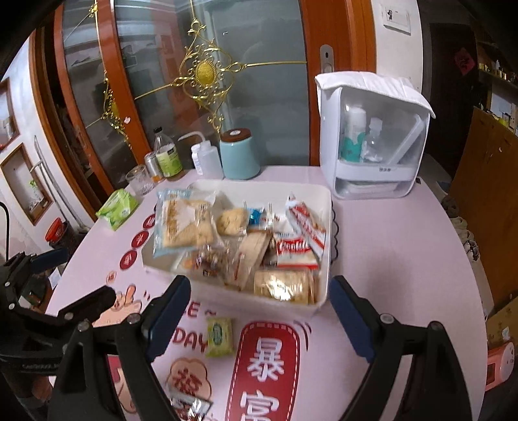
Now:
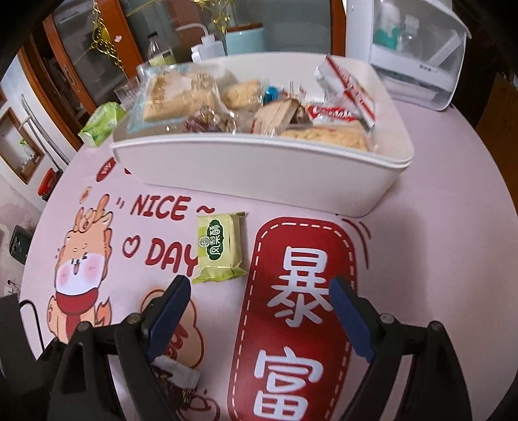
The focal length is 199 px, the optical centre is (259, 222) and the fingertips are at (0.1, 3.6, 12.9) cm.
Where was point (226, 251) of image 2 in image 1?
[224, 341]
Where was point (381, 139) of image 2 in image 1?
[322, 271]
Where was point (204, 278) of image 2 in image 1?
[212, 354]
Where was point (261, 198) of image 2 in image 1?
[244, 310]
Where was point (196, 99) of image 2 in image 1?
[200, 232]
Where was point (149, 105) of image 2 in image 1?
[166, 235]
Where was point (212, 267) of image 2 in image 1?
[216, 349]
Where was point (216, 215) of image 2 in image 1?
[217, 318]
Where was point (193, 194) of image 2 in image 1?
[201, 301]
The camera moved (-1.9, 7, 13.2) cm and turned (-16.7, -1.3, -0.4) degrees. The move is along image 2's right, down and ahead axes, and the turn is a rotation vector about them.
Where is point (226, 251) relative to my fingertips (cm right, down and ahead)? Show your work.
In image 1: (224, 341)
Lens distortion: too large to triangulate
Depth by eye ≈ 15.9 cm
Right of the camera = (x − centre x) × depth / focal length = (226 − 259) × 15.9 / 199 = -2.6 cm
Down from the camera = (y − centre y) × depth / focal length = (251 − 222) × 15.9 / 199 = 2.3 cm
From the fingertips = (right, down, depth) − fingertips = (-2.6, 2.3, 15.9) − (0.1, 3.6, 12.9) = (-2.7, -1.3, 3.0) cm
Between the fingers? no
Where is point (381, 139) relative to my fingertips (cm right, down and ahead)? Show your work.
In image 1: (322, 271)
Lens distortion: too large to triangulate
Depth by eye ≈ 15.2 cm
Right of the camera ≈ 11.8 cm
Down from the camera ≈ -8.1 cm
From the fingertips = (right, down, depth) − fingertips = (11.8, -8.1, 15.2) − (0.1, 3.6, 12.9) = (11.7, -11.7, 2.3) cm
Between the fingers? no
